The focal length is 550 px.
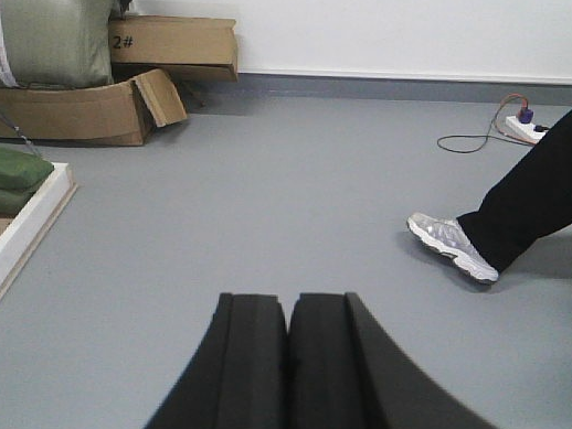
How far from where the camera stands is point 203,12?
2358 millimetres

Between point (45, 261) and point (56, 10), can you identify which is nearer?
point (45, 261)

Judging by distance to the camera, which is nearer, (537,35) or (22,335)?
(22,335)

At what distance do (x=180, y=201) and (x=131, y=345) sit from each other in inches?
24.04

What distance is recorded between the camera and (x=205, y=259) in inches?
60.92

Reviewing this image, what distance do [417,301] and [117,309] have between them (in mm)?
759

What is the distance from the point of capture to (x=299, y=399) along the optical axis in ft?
0.326

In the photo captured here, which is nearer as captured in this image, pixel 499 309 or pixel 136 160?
pixel 499 309

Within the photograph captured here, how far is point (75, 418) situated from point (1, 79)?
129.5cm

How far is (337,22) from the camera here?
235.0 centimetres

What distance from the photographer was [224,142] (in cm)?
214.6

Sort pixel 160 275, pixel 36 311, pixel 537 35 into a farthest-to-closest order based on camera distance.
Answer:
1. pixel 537 35
2. pixel 160 275
3. pixel 36 311

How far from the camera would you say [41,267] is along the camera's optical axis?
59.32 inches

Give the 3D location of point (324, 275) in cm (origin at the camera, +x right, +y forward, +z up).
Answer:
(10.4, 150.2, -16.5)

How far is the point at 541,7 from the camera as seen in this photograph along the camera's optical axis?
2263 millimetres

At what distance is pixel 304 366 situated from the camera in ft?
0.352

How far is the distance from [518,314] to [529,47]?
1460 mm

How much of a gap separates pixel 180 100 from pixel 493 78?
1388 millimetres

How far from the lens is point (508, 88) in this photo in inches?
97.18

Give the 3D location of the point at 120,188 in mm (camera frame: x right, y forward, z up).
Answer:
(-556, 1853, 90)

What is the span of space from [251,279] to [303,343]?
4.530 feet

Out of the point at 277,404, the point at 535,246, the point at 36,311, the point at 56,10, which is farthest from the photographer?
the point at 56,10

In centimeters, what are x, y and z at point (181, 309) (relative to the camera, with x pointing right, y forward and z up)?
(-25.9, 138.3, -23.6)
